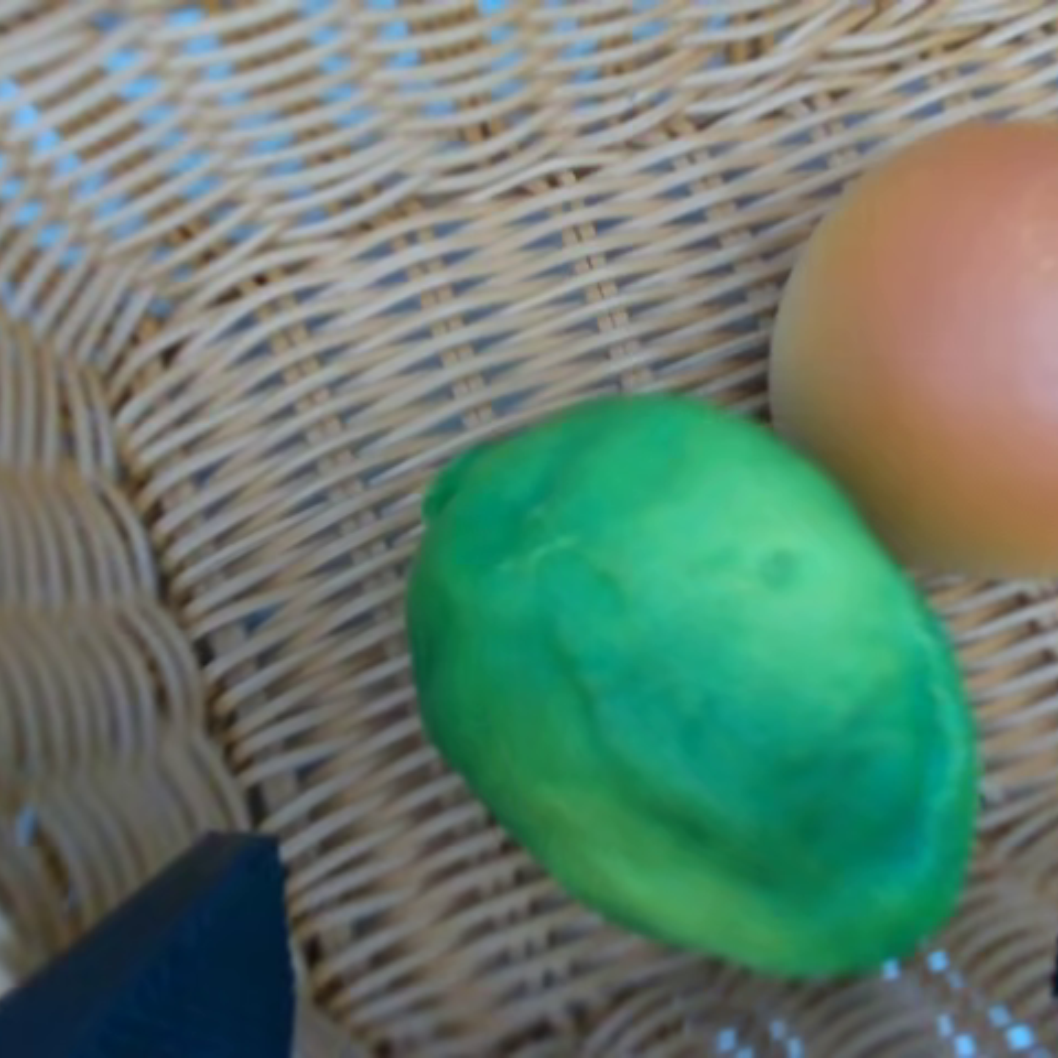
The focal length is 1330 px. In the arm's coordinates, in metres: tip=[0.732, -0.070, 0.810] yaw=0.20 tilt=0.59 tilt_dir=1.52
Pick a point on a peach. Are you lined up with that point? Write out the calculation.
Peach: pixel (1012, 342)
Spot straight below the gripper: (645, 850)
Gap right in the picture ≈ 0.049 m
Gap up in the picture ≈ 0.062 m
Picture right, in the arm's axes = (cos(yaw), sin(yaw)) = (cos(0.20), sin(0.20)) = (0.980, 0.199)
Picture up, in the arm's axes = (-sin(yaw), cos(yaw)) = (-0.199, 0.980)
Move = gap right × picture right + gap up × picture up = 0.049 × (0.980, 0.199) + 0.062 × (-0.199, 0.980) = (0.036, 0.071) m
Target = tip + move = (0.732, -0.070) + (0.036, 0.071) = (0.768, 0.001) m
Distance to move = √(0.036² + 0.071²) = 0.080 m
Lined up (within 0.02 m)? 0.080 ≥ 0.02, so no
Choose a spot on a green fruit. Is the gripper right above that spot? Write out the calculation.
Green fruit: pixel (691, 684)
Spot straight below the gripper: (645, 850)
Gap right in the picture ≈ 0.005 m
Gap up in the picture ≈ 0.018 m
Picture right, in the arm's axes = (cos(yaw), sin(yaw)) = (cos(0.20), sin(0.20)) = (0.980, 0.199)
Picture up, in the arm's axes = (-sin(yaw), cos(yaw)) = (-0.199, 0.980)
Move = gap right × picture right + gap up × picture up = 0.005 × (0.980, 0.199) + 0.018 × (-0.199, 0.980) = (0.001, 0.019) m
Target = tip + move = (0.732, -0.070) + (0.001, 0.019) = (0.733, -0.051) m
Distance to move = √(0.001² + 0.019²) = 0.019 m
Lined up (within 0.02 m)? 0.019 < 0.02, so yes
